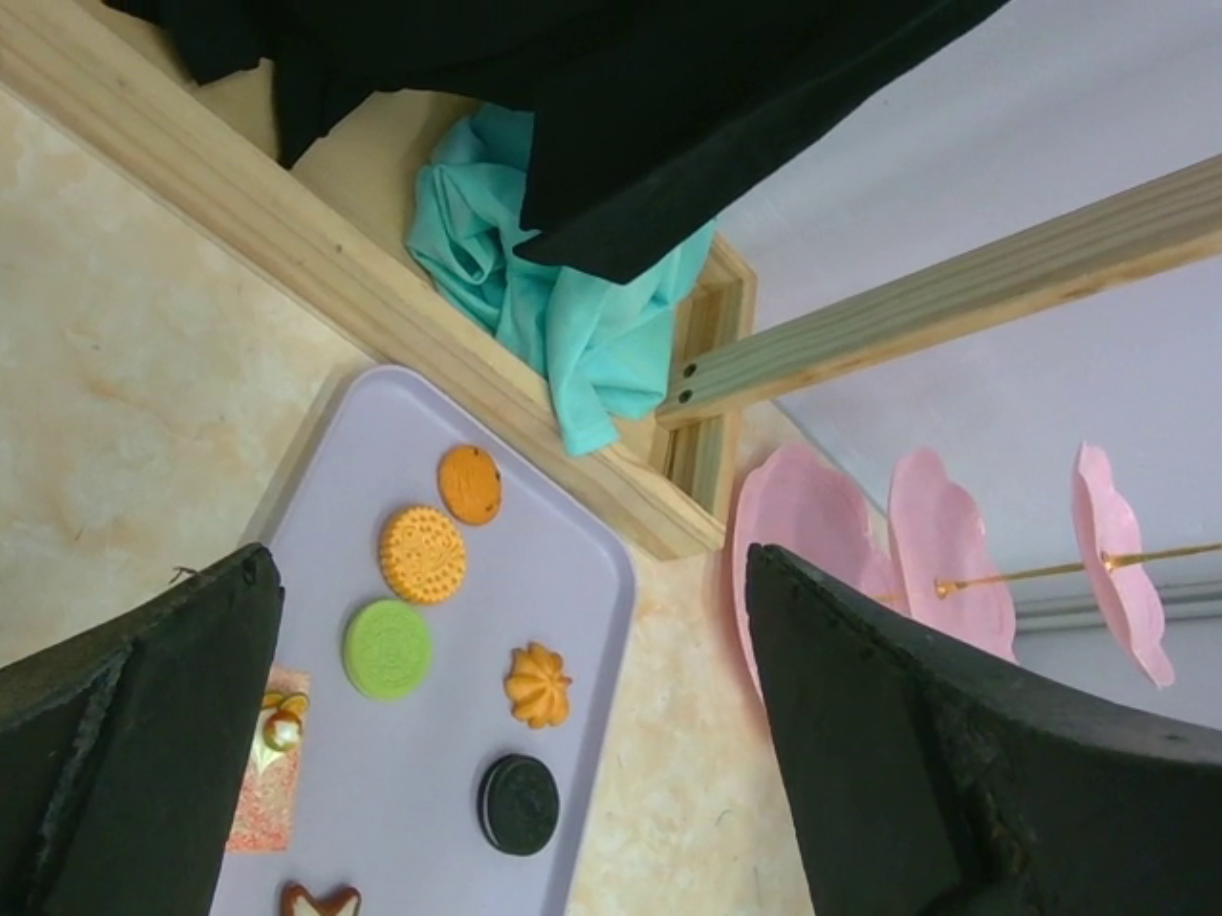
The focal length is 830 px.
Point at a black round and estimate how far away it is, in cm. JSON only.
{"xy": [517, 783], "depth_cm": 40.6}
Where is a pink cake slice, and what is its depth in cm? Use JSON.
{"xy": [262, 821], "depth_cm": 29.5}
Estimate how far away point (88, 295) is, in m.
0.336
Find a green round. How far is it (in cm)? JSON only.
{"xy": [387, 633], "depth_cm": 38.2}
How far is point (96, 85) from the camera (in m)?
0.321
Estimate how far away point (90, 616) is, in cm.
30.7
